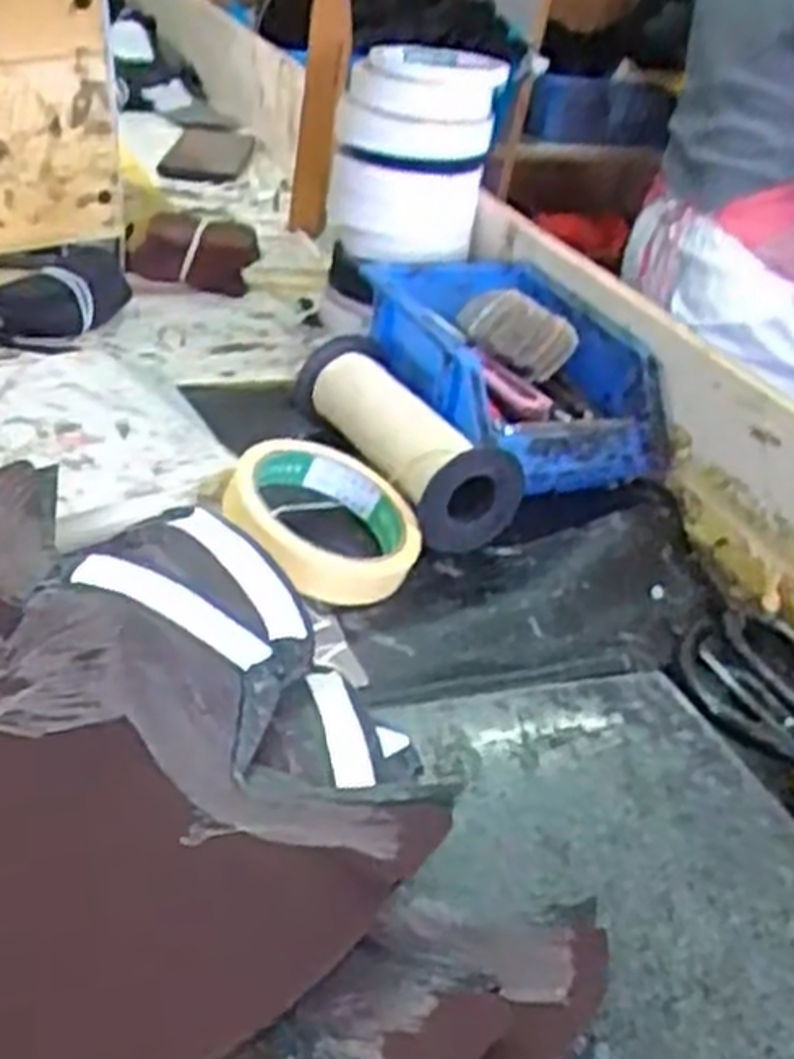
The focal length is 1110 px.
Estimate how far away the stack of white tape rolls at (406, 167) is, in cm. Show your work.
Endpoints: (417, 45), (417, 262)
Actual span ≈ 14.8 cm
Apparent span = 262 - 45 = 217 px
Depth = focal length · actual span / apparent span = 1110 · 14.8 / 217 = 75.7 cm
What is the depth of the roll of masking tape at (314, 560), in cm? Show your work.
Endpoints: (250, 447), (396, 591)
Actual span ≈ 9.8 cm
Apparent span = √((396 - 250)² + (591 - 447)²) = 205 px
Depth = focal length · actual span / apparent span = 1110 · 9.8 / 205 = 53.1 cm
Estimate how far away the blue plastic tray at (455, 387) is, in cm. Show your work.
Endpoints: (389, 263), (631, 482)
Actual span ≈ 19.3 cm
Apparent span = √((631 - 389)² + (482 - 263)²) = 326 px
Depth = focal length · actual span / apparent span = 1110 · 19.3 / 326 = 65.7 cm
